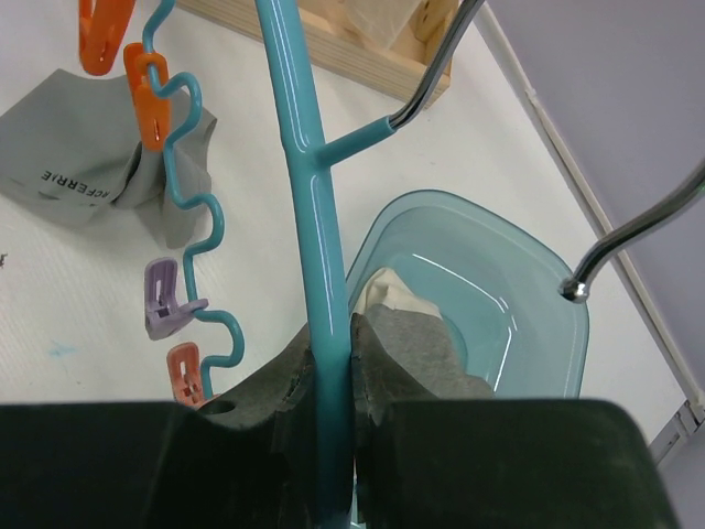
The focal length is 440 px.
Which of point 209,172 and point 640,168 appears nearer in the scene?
point 209,172

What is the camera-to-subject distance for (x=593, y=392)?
544mm

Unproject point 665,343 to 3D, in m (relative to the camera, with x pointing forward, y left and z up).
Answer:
(0.619, -0.448, -0.109)

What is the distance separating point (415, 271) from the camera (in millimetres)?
473

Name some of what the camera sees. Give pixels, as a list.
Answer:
- teal clip hanger (295, 132)

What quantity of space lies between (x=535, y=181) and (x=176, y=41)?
1.535ft

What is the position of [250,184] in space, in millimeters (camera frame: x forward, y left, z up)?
(437, 104, 83)

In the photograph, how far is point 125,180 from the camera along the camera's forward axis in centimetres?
38.6

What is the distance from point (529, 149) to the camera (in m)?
0.599

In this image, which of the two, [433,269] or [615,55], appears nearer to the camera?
[433,269]

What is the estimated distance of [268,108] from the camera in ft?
1.523

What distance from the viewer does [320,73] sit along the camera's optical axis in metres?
0.499

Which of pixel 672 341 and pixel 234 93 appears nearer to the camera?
pixel 234 93

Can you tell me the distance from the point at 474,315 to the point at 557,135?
328 millimetres

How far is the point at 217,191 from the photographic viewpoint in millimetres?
422

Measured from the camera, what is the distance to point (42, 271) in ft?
1.158

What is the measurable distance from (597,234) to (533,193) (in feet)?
0.402

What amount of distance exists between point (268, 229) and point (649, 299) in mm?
551
